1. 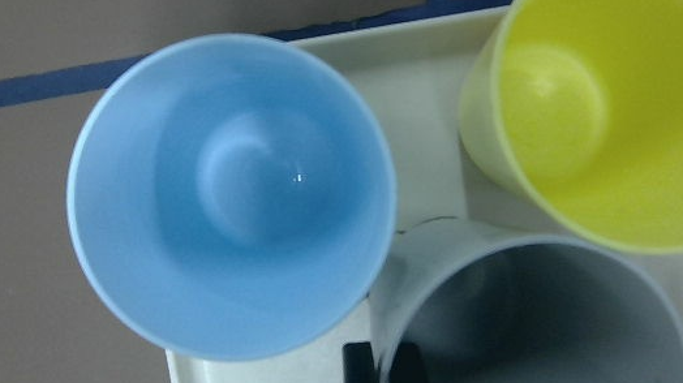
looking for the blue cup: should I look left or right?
Left.
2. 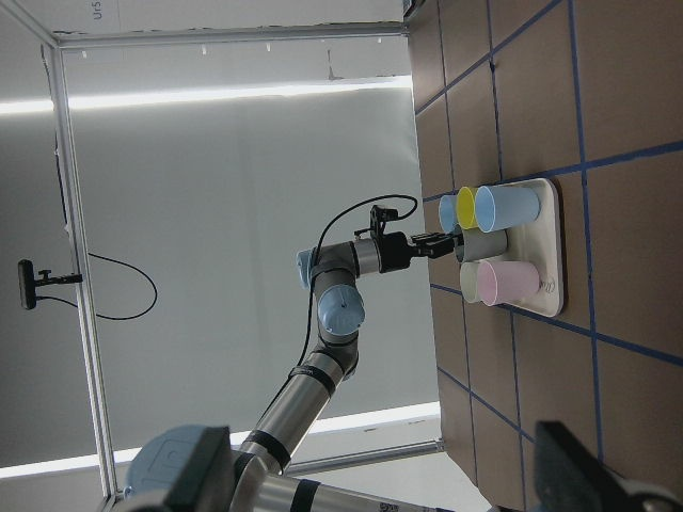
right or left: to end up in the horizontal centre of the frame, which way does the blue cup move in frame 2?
Left.
